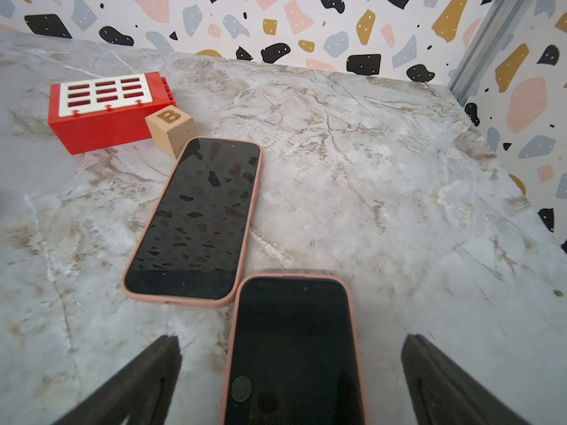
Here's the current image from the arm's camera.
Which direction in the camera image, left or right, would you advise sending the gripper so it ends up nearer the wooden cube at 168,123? left
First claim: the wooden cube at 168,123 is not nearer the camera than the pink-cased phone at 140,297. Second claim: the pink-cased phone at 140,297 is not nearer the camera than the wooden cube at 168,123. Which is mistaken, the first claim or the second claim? the second claim
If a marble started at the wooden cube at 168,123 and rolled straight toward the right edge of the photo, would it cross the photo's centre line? yes
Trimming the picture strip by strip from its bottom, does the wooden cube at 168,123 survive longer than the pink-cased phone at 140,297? yes
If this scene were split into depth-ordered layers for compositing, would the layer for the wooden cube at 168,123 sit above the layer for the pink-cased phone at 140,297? no
